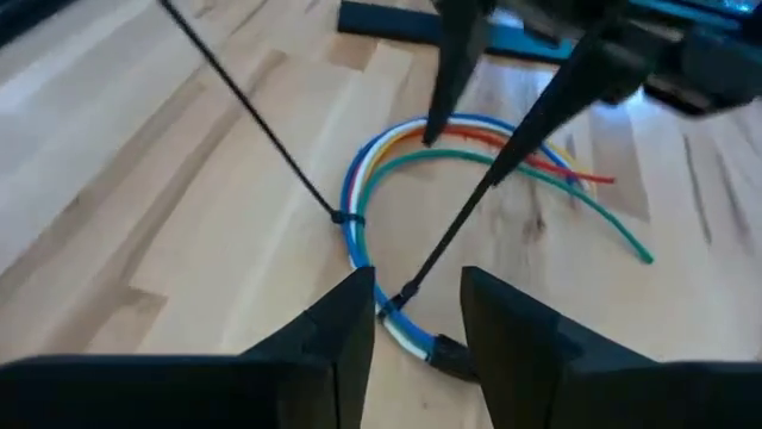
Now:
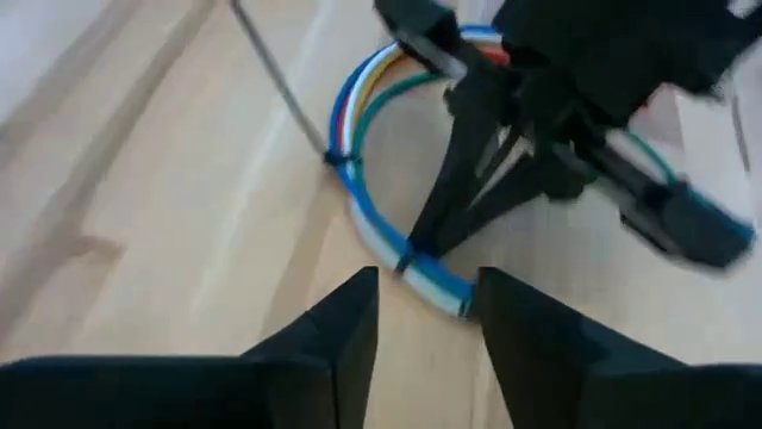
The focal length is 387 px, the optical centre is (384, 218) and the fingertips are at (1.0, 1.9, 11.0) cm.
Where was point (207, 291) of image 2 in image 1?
[232, 335]
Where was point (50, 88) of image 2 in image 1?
[117, 165]
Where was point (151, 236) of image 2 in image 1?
[189, 290]
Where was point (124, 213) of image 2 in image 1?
[169, 273]
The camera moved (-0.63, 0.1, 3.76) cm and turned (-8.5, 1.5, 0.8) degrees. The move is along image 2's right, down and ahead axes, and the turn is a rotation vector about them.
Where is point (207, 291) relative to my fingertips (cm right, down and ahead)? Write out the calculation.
Same point in image 1: (232, 335)
Lens distortion: small
Corrected for the turn = (232, 335) rotated by (8.5, -1.5, -0.8) degrees = (227, 278)
Parallax in x = 227 - 207 = 20 px
Pixels from centre = 227 - 384 = -157 px
Depth = (focal length * move right - pixels from centre * move ahead) / parallax = (387 * (-0.63) - (-157) * 3.76) / 20 = (-243.81 - (-590.32)) / 20 = 346.51 / 20 = 17.3 cm
Right of the camera = (x - centre x) * depth / focal length = (207 - 384) * 17.3 / 387 = -7.9 cm
Down from the camera = (y - centre y) * depth / focal length = (291 - 218) * 17.3 / 387 = 3.3 cm
From the fingertips = (right, down, depth) - fingertips = (-7.9, 3.3, 17.3) - (1.0, 1.9, 11.0) = (-8.9, 1.4, 6.3) cm
Between the fingers? no
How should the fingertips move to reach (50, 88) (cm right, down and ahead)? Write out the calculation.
Same point in image 1: (117, 165)
Lens distortion: small
Corrected for the turn = (117, 165) rotated by (8.5, -1.5, -0.8) degrees = (92, 107)
Parallax in x = 92 - 50 = 42 px
Pixels from centre = 92 - 384 = -292 px
Depth = (focal length * move right - pixels from centre * move ahead) / parallax = (387 * (-0.63) - (-292) * 3.76) / 42 = (-243.81 - (-1097.92)) / 42 = 854.11 / 42 = 20.3 cm
Right of the camera ≈ -17.7 cm
Down from the camera ≈ -6.9 cm
From the fingertips = (right, down, depth) - fingertips = (-17.7, -6.9, 20.3) - (1.0, 1.9, 11.0) = (-18.7, -8.8, 9.3) cm
Between the fingers? no
